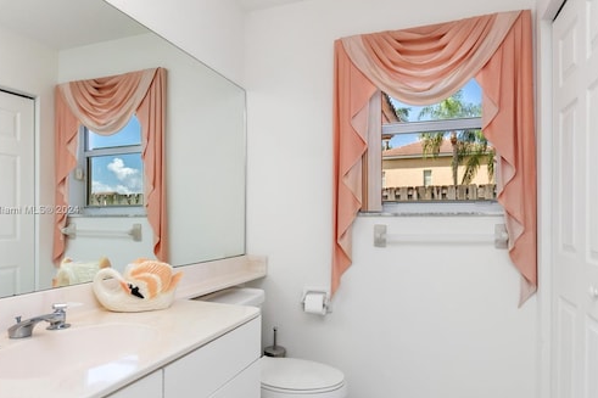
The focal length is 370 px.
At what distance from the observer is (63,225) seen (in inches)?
53.0

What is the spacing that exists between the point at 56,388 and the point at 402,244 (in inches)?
66.6

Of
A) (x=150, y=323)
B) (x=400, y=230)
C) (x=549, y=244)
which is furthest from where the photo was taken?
(x=400, y=230)

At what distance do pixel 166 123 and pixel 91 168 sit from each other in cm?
50

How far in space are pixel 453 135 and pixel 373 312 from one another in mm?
1108

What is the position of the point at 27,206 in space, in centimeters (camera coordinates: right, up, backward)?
(-88, -3, -123)

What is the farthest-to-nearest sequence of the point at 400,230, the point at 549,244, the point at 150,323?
the point at 400,230 > the point at 549,244 > the point at 150,323

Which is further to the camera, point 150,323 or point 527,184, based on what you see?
point 527,184

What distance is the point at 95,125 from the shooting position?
1513 millimetres

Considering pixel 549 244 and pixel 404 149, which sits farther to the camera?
pixel 404 149

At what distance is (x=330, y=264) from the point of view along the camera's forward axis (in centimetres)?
219

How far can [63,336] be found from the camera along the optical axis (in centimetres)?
114

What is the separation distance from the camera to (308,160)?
228cm

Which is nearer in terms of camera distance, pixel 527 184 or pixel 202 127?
pixel 527 184

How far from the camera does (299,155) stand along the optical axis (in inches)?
90.8

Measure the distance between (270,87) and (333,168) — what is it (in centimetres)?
71

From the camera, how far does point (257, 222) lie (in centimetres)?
240

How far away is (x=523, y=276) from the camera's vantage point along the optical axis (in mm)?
1799

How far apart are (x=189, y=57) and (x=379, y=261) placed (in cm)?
153

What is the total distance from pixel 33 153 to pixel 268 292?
58.5 inches

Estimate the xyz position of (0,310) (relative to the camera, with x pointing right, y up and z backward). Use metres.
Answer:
(-0.90, -0.34, -1.13)

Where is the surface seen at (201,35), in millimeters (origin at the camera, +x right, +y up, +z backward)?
(-536, 902, -2081)

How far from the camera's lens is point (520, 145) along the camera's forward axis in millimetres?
1814
